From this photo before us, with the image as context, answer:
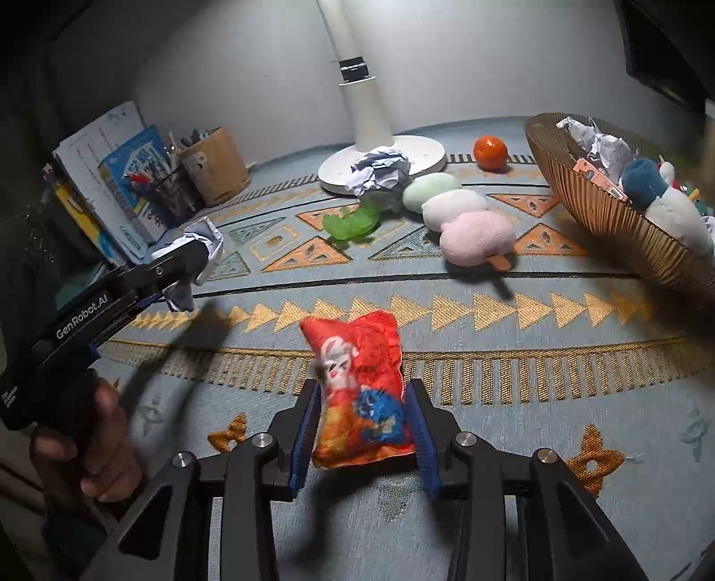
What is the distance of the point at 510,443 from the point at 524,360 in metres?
0.046

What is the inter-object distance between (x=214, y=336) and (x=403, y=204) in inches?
8.02

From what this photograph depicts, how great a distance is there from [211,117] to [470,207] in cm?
46.9

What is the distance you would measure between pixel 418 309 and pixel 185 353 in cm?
19.3

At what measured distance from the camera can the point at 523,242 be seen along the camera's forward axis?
181 millimetres

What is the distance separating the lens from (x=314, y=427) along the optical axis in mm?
97

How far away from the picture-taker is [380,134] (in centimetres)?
29.4

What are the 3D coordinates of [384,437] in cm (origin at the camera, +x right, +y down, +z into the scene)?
(0.9, 4.8, 10.2)

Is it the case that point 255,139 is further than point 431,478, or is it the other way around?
point 255,139

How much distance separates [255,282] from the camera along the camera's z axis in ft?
0.757

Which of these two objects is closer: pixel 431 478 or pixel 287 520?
pixel 431 478

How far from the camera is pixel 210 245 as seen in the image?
0.541 ft

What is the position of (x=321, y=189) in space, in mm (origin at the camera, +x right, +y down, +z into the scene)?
(-48, -155, 310)

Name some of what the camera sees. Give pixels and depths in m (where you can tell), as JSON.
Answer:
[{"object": "paper", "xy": [214, 251], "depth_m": 0.165}, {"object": "wicker basket", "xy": [595, 210]}, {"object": "red snack bag", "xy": [358, 353], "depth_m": 0.119}]

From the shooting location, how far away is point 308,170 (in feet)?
1.201

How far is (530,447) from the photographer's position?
10.3 cm

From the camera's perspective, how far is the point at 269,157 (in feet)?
1.350

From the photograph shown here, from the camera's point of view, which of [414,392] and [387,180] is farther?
[387,180]
